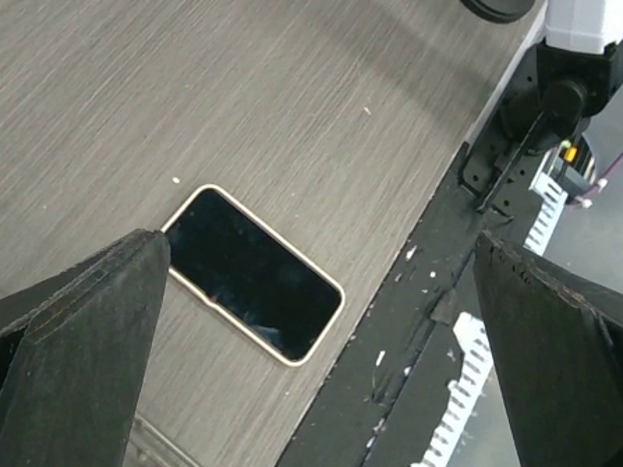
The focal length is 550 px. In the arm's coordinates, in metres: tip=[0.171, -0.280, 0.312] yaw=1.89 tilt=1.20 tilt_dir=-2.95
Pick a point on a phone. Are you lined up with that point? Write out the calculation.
Phone: pixel (229, 258)
Going straight down, the gripper lands at: (197, 309)
Error right in the picture ≈ 0.020 m
Error up in the picture ≈ 0.038 m
Picture right, in the arm's axes = (cos(yaw), sin(yaw)) = (cos(1.89), sin(1.89)) = (-0.314, 0.949)
Picture up, in the arm's axes = (-sin(yaw), cos(yaw)) = (-0.949, -0.314)
Move = error right · picture right + error up · picture up = 0.020 · (-0.314, 0.949) + 0.038 · (-0.949, -0.314) = (-0.042, 0.007) m
New position = tip + move = (0.171, -0.280) + (-0.042, 0.007) = (0.129, -0.273) m
Length of the move = √((-0.042)² + 0.007²) = 0.043 m
Lined up (within 0.02 m)? 0.043 ≥ 0.02, so no
